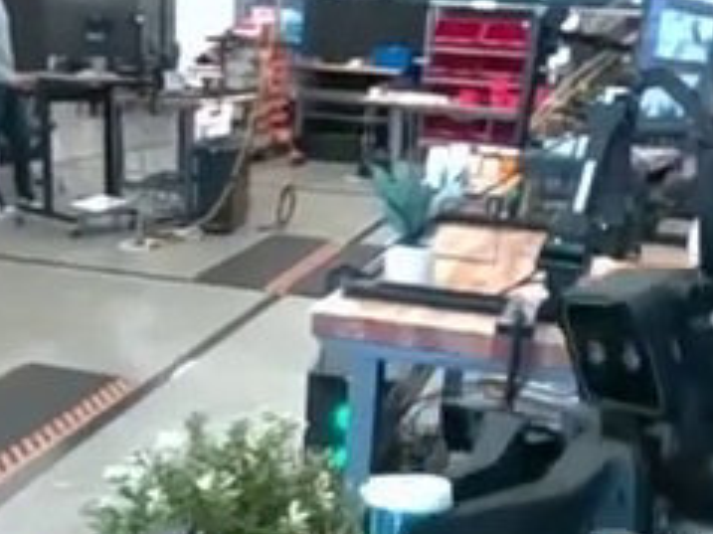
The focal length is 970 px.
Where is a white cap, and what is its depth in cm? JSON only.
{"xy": [413, 493], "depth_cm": 30.3}
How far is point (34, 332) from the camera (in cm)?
418.4
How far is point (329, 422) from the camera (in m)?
2.110
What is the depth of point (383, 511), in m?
0.301
